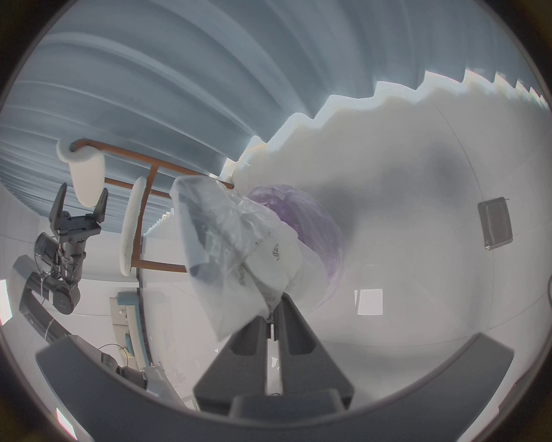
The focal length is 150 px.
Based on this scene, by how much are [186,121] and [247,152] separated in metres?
0.332

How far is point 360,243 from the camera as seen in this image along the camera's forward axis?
358 millimetres

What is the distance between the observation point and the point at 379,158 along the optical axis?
0.344 metres

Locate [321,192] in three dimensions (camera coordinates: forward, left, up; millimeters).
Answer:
(445, -147, 89)

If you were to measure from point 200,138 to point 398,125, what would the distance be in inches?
27.65

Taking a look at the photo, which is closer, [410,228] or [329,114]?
[410,228]

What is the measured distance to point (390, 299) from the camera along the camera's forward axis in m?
0.282

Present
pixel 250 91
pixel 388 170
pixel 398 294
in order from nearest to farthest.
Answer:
pixel 398 294
pixel 388 170
pixel 250 91

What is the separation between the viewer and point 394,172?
316mm

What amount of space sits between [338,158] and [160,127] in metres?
0.722

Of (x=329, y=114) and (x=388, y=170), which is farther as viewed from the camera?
(x=329, y=114)

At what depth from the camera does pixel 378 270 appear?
0.316m

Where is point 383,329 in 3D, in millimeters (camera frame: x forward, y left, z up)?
(273, -276, -272)

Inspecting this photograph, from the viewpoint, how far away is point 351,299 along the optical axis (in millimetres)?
344

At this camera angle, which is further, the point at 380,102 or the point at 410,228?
the point at 380,102

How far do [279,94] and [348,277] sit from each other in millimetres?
624

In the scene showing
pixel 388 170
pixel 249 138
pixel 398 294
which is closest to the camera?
pixel 398 294

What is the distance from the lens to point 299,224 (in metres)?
0.214

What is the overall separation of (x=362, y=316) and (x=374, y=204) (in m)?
0.294

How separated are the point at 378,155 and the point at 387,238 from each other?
23.0 centimetres

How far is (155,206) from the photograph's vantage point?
1.183 m

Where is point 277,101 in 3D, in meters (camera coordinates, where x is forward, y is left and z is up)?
(0.460, -0.010, 0.446)

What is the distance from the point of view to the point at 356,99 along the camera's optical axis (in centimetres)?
39.8
